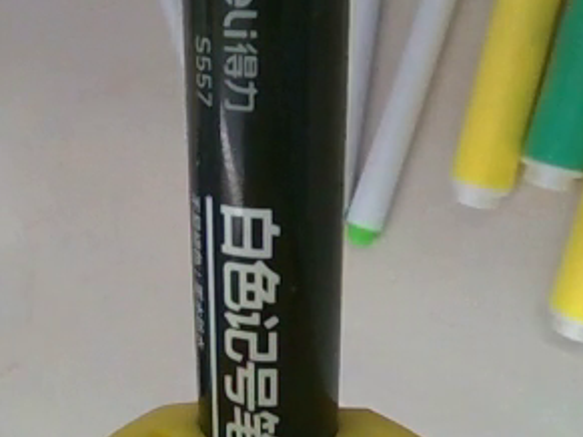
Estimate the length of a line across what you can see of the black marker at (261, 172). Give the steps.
Actual size ≈ 1.4 cm
Opposite edges: (189, 172), (343, 172)
Size in pixels = 343 − 189 = 154 px
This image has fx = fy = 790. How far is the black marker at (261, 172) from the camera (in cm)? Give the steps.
Depth = focal length × actual size / size in pixels = 790 × 1.4 / 154 = 7.2 cm
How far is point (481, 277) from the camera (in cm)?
20.3
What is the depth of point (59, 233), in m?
0.281
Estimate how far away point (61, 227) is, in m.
0.281
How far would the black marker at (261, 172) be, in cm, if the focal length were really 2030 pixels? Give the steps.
Depth = focal length × actual size / size in pixels = 2030 × 1.4 / 154 = 18.5 cm
